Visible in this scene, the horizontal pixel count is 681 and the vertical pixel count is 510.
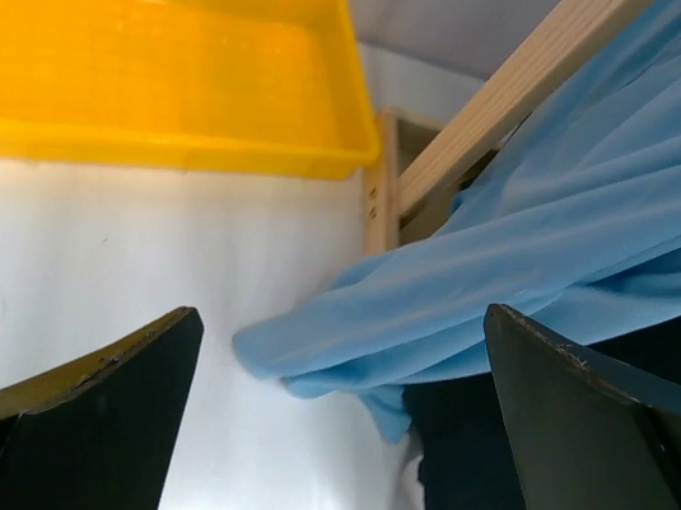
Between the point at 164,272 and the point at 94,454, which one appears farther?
the point at 164,272

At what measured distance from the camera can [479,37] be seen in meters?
0.661

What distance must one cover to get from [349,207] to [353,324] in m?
0.222

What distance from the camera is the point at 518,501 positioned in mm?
338

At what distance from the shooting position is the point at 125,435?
10.0cm

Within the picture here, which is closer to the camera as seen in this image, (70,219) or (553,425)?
(553,425)

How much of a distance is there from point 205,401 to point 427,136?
382 mm

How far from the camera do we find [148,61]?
19.98 inches

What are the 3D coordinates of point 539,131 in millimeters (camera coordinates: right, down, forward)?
(153, -96, 383)

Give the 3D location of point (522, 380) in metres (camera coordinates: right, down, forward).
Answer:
(0.043, 0.030, 0.117)

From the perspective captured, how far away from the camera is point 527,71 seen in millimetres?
356

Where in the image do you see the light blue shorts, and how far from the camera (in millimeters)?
(546, 253), 226 millimeters

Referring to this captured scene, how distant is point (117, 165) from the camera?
0.457m

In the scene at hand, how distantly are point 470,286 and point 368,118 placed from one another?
0.319 meters

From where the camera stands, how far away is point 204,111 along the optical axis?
0.511 metres

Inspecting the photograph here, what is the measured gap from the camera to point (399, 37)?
65.5 cm

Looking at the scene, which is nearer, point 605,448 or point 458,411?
point 605,448

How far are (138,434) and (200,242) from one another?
14.50 inches
